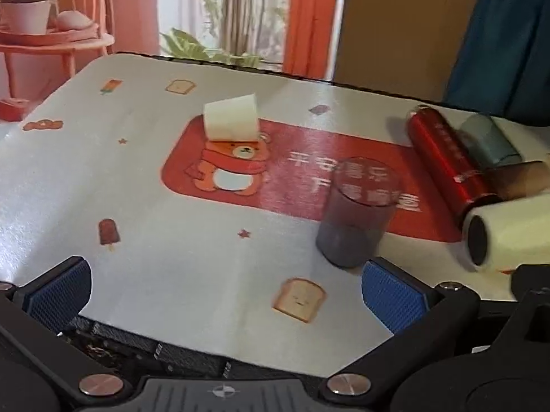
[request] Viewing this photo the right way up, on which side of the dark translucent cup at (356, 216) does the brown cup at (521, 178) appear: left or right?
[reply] right
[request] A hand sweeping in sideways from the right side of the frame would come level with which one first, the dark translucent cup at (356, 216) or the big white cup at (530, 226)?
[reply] the big white cup
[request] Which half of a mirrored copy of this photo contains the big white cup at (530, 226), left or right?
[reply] left
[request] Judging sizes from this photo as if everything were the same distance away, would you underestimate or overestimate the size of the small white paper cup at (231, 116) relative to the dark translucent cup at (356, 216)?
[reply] underestimate
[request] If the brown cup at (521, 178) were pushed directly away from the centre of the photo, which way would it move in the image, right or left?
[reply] right
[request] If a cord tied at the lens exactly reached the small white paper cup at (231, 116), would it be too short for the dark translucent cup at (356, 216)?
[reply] no
